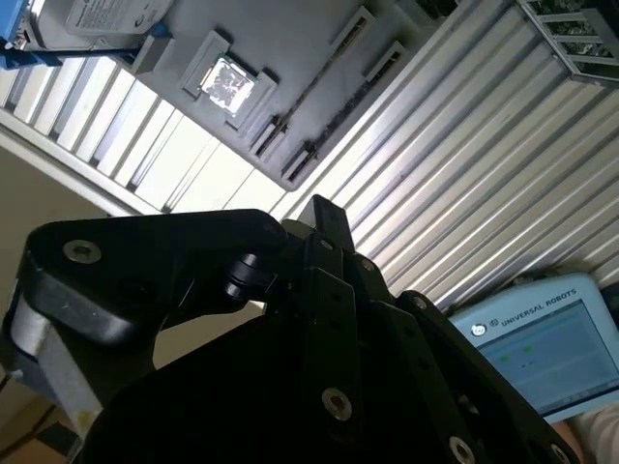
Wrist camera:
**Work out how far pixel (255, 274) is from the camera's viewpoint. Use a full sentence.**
The depth of pixel (255, 274) is 0.11 metres.

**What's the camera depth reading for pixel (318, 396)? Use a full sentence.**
The distance between the lens and pixel (318, 396) is 0.06 metres.

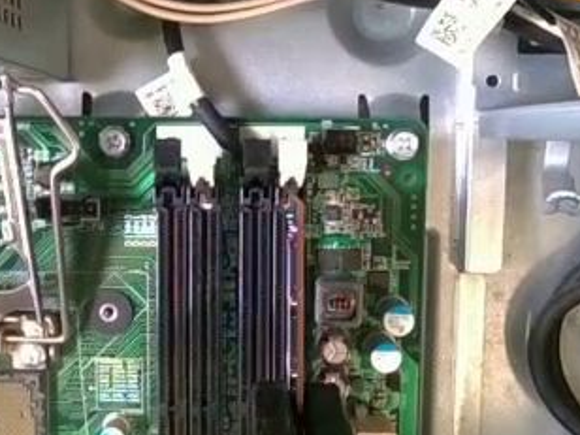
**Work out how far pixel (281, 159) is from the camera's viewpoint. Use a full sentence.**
The depth of pixel (281, 159) is 0.17 metres.

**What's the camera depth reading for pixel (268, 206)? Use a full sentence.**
The distance between the lens and pixel (268, 206) is 0.18 metres.

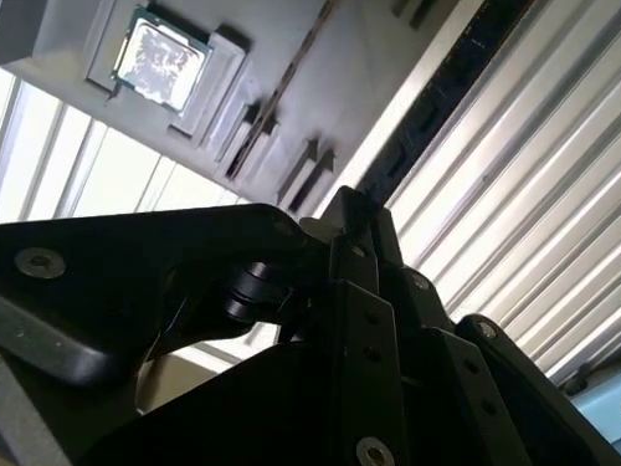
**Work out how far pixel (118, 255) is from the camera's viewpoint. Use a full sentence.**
The depth of pixel (118, 255) is 0.08 metres.

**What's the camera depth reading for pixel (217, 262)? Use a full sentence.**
The distance between the lens and pixel (217, 262) is 0.10 metres.

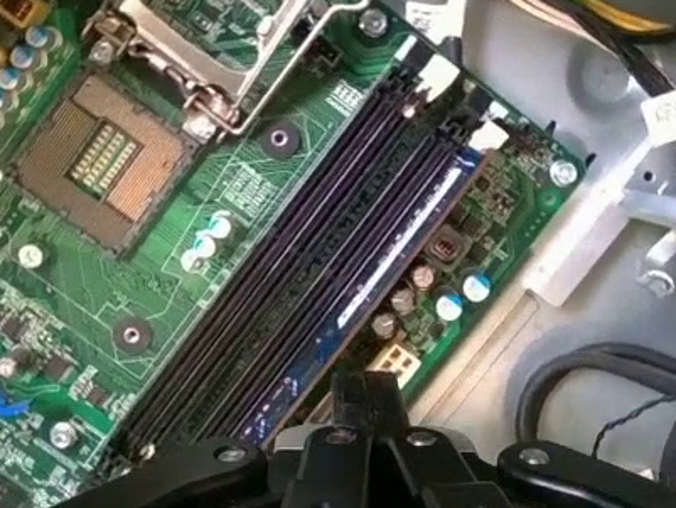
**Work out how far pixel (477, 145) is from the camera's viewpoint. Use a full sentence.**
The depth of pixel (477, 145) is 0.18 metres.

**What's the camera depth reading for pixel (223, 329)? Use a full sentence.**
The distance between the lens and pixel (223, 329) is 0.20 metres.

